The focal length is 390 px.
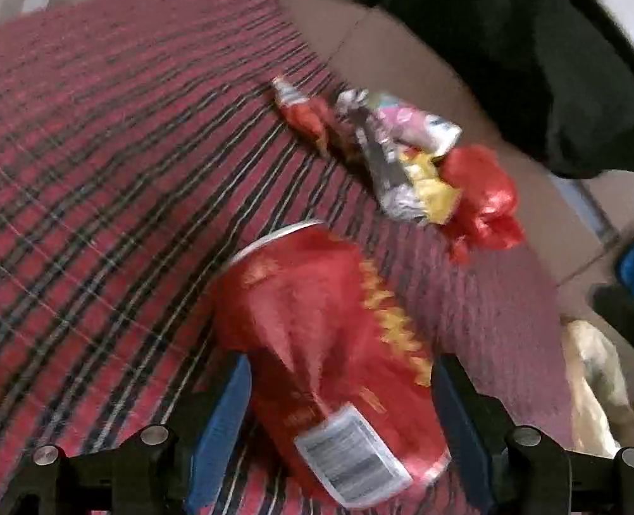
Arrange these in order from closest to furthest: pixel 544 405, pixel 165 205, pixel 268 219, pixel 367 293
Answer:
pixel 367 293 → pixel 165 205 → pixel 268 219 → pixel 544 405

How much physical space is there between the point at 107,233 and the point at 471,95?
15.78 inches

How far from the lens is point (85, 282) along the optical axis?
5.29 inches

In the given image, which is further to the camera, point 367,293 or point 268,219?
point 268,219

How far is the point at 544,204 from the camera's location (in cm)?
43.7

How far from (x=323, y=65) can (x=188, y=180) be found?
293mm

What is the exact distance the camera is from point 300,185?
25.0cm

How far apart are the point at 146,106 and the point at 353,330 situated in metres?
0.179

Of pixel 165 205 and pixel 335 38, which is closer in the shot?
pixel 165 205

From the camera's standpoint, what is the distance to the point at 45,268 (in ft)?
0.414

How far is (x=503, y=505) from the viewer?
5.8 cm

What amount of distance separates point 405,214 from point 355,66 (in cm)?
23.3

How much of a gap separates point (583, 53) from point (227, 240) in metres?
0.393

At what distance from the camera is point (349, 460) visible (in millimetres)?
116

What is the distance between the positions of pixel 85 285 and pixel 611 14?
0.496 meters

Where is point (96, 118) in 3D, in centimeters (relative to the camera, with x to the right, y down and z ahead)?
(-12.1, -7.5, 17.8)

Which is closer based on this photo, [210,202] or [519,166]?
[210,202]

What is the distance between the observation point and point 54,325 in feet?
0.387

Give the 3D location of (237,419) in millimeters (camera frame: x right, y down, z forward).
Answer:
(-22, 44, 98)

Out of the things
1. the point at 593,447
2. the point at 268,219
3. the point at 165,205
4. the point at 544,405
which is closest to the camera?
the point at 165,205

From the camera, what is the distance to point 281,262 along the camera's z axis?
0.136 m

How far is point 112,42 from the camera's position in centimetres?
21.6

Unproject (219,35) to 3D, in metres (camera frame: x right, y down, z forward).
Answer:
(-0.090, -0.197, 0.299)
